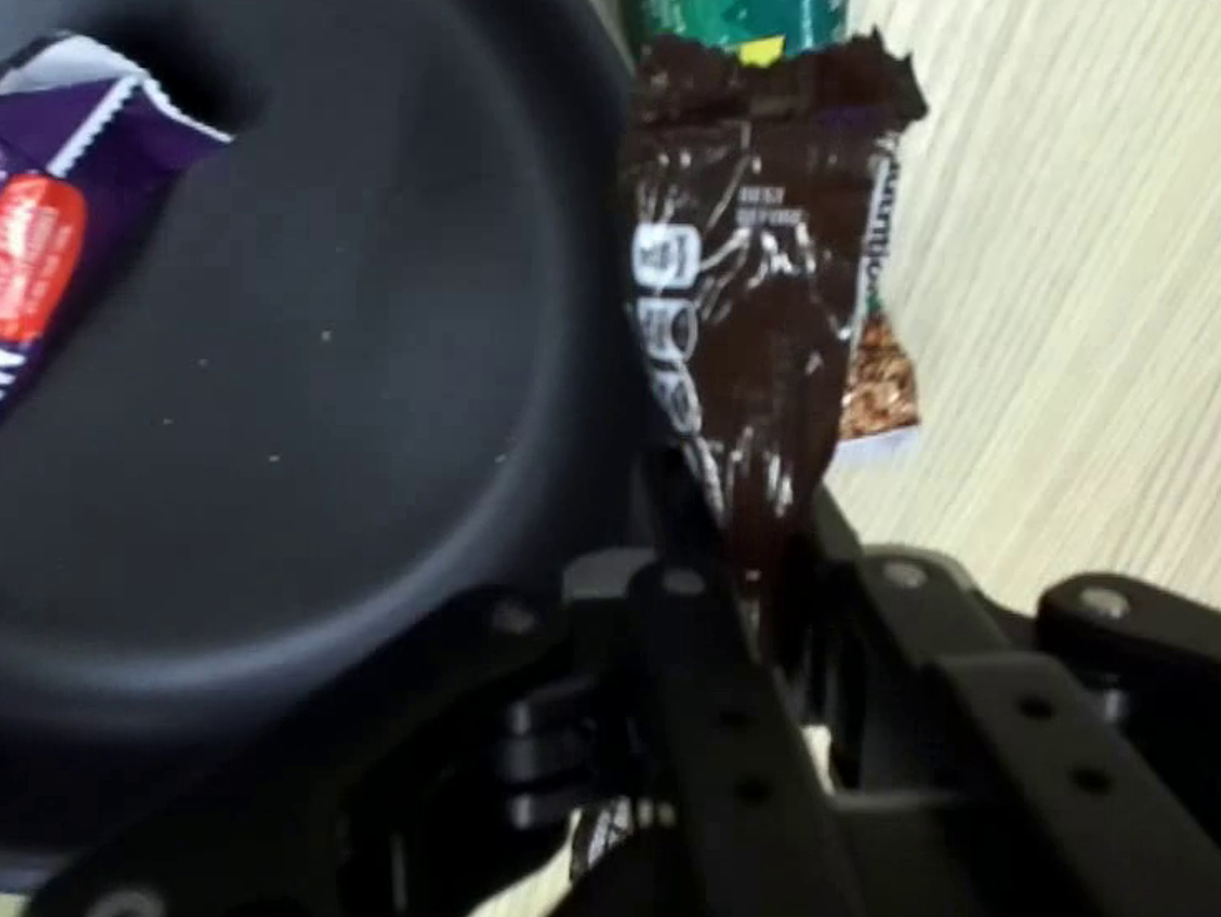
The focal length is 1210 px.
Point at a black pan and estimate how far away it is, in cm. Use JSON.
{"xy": [364, 312], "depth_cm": 28.7}
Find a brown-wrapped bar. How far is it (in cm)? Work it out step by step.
Pixel: (761, 262)
Edge pixels: (633, 271), (859, 330)
Apparent span = √((859 - 633)² + (330 - 271)²) = 234 px
Physical span ≈ 2.6 cm
Depth = focal length × physical span / apparent span = 1210 × 2.6 / 234 = 13.4 cm
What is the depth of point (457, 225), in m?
0.275
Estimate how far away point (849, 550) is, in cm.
13.7
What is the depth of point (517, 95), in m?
0.261
